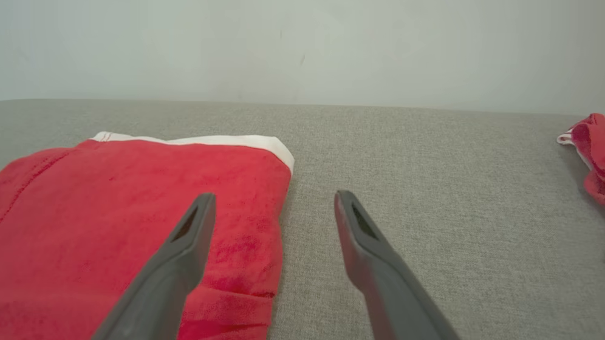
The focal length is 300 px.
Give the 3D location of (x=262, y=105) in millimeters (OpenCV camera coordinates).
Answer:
(-50, -81, 376)

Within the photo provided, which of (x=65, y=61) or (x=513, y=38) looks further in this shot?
(x=65, y=61)

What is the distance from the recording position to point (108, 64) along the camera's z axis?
547mm

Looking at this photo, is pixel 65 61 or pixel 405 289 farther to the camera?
pixel 65 61

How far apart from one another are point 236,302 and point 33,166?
153 millimetres

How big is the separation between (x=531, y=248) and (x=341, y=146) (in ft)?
0.524

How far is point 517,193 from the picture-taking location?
0.745 ft

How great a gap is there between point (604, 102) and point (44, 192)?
26.06 inches

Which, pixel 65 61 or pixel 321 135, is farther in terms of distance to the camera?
pixel 65 61

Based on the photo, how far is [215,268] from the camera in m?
0.141

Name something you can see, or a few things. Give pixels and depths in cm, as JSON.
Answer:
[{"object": "red garment", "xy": [97, 237], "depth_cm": 14.5}]

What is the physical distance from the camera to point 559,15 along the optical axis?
396 millimetres

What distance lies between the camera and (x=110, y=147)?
19.5 cm

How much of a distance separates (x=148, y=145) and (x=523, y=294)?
0.248 meters

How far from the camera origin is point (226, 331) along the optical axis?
12.7 centimetres

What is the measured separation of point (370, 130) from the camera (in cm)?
30.8

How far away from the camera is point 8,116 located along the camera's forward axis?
0.384 m

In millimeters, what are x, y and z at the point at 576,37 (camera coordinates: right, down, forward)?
(359, -174, 406)
